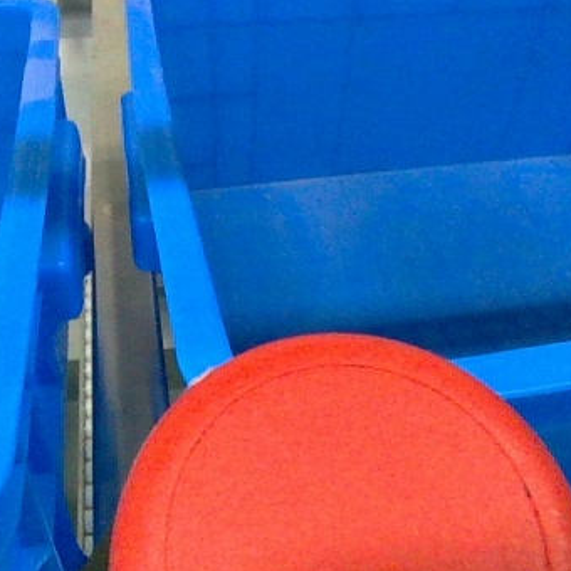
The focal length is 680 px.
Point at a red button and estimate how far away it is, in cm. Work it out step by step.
Location: (356, 502)
Edges: (123, 489), (570, 489)
Size in pixels = 570 - 123 = 447 px
True size ≈ 4.6 cm
Depth = focal length × true size / size in pixels = 680 × 4.6 / 447 = 7.0 cm
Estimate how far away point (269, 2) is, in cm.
40.4
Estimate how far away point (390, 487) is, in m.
0.067
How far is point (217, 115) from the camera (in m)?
0.451
